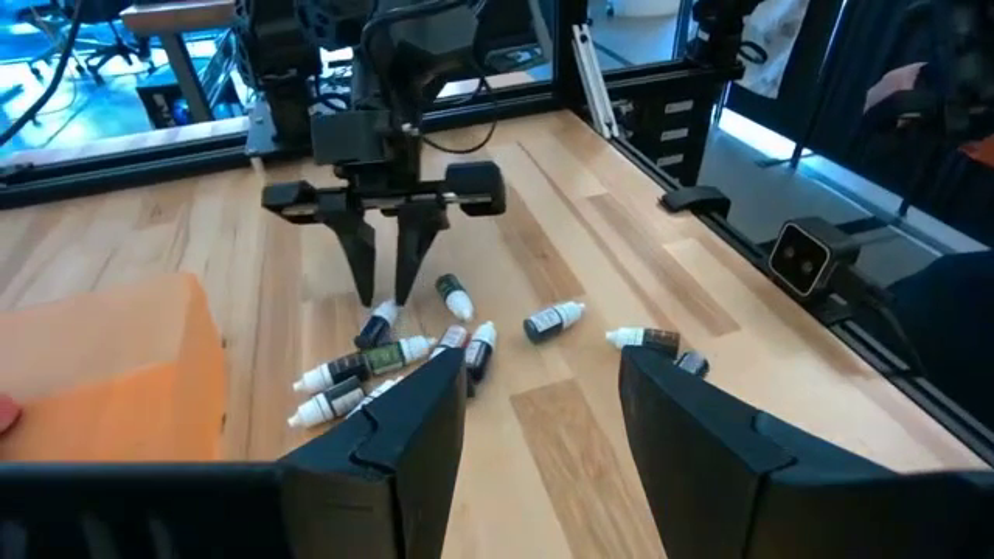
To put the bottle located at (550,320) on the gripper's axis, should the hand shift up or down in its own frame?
down
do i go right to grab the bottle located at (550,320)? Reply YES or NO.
YES
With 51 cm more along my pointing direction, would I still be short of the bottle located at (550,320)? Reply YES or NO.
NO
